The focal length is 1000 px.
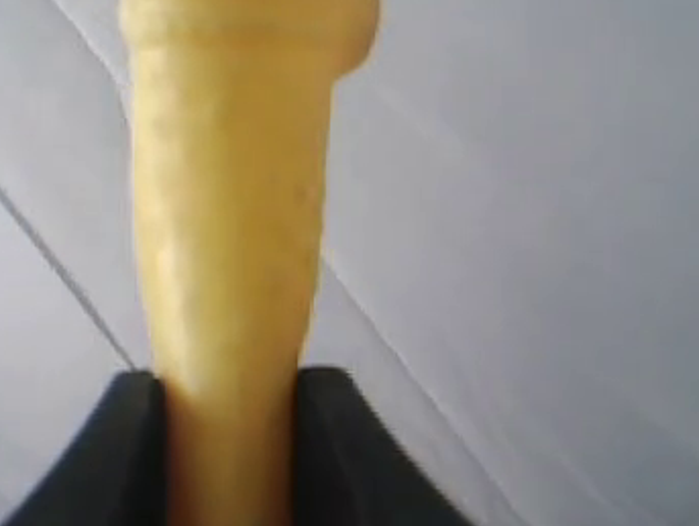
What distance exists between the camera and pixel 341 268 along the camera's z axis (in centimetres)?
47.7

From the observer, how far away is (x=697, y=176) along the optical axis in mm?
406

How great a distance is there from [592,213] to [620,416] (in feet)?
0.39

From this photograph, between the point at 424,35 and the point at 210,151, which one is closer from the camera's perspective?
the point at 210,151

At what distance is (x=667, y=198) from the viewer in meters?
0.42

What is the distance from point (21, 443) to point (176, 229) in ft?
1.78

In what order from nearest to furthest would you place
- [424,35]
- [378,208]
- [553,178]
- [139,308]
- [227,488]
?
[227,488], [424,35], [553,178], [378,208], [139,308]

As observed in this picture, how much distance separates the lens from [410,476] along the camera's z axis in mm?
93

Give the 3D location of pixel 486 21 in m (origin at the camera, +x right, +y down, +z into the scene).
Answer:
(0.052, -0.092, 0.385)

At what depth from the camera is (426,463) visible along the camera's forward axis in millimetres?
549

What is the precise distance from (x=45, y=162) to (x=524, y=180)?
0.22 meters

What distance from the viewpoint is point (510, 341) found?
0.48 m

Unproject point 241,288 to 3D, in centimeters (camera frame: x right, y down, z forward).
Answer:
(-1.2, 0.3, 11.3)

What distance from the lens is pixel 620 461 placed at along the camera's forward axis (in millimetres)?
516

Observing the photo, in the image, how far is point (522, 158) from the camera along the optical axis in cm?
41.9

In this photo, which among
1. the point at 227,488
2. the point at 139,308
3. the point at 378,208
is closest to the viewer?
the point at 227,488

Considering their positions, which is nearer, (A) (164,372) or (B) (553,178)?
(A) (164,372)

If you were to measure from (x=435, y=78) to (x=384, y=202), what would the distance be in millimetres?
67

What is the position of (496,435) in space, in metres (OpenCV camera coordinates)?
(0.072, 0.085, 0.524)

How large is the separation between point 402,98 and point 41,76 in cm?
16.6

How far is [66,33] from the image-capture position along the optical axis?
427mm

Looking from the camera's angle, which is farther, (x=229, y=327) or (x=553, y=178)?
(x=553, y=178)

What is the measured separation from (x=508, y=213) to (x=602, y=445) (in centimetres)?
14.0
